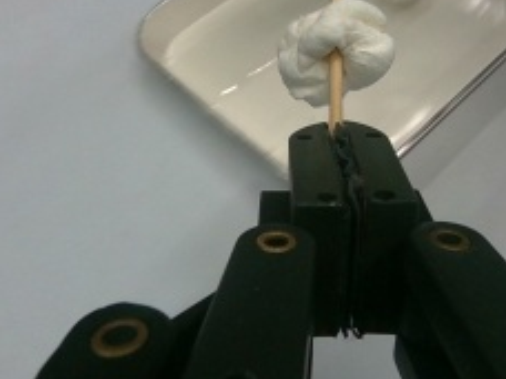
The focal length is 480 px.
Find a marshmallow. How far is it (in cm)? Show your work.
Location: (342, 27)
Edges: (283, 75), (380, 30)
Size in the image = sqrt((380 - 283)^2 + (75 - 30)^2) = 107 px
Physical size ≈ 3.3 cm
Distance from the camera = focal length * physical size / size in the image = 480 * 3.3 / 107 = 14.8 cm
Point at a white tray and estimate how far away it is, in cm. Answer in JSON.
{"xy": [214, 27], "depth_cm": 25.6}
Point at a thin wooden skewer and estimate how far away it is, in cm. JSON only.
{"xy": [336, 63], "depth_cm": 14.2}
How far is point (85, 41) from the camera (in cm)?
27.1
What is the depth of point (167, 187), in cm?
20.3
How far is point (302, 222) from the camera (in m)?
0.079
